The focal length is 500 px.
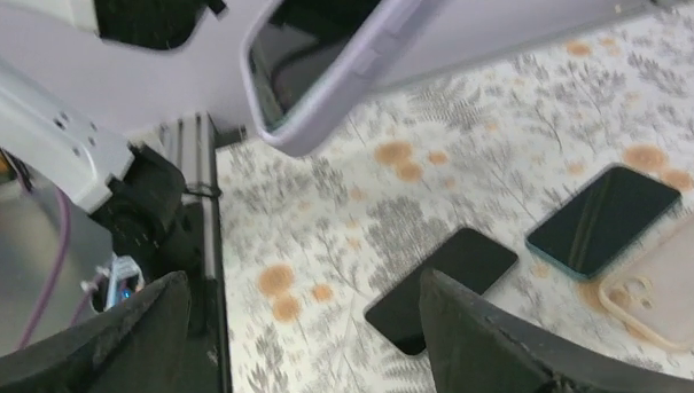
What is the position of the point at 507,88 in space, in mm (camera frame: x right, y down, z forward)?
(207, -140, 672)

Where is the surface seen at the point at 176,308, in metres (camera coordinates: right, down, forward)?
(-0.047, 0.031, 0.132)

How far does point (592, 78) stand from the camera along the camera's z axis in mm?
653

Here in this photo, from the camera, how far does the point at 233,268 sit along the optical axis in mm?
538

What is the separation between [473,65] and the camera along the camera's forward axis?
0.726 meters

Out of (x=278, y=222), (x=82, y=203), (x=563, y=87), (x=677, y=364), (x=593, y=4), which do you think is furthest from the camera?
(x=593, y=4)

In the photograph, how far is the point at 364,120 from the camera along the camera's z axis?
682mm

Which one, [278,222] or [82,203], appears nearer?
[82,203]

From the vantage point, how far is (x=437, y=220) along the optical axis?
21.00 inches

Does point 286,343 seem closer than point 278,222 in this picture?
Yes

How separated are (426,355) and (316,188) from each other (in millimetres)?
254

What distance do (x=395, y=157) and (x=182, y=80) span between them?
13.85 inches

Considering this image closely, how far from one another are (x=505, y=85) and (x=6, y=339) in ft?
2.254

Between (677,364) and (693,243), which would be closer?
(677,364)

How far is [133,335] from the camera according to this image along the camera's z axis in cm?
9.8

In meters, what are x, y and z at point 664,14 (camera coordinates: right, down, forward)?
(0.431, -0.248, 0.722)

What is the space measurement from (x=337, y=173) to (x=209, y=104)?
0.930 feet

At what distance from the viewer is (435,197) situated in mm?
557

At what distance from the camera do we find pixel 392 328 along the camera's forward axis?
17.40 inches

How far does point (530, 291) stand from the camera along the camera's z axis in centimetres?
45.3

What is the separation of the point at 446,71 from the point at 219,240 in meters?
0.402

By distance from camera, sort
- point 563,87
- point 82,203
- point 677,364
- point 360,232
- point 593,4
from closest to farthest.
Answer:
1. point 677,364
2. point 82,203
3. point 360,232
4. point 563,87
5. point 593,4

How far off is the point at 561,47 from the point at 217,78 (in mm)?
490
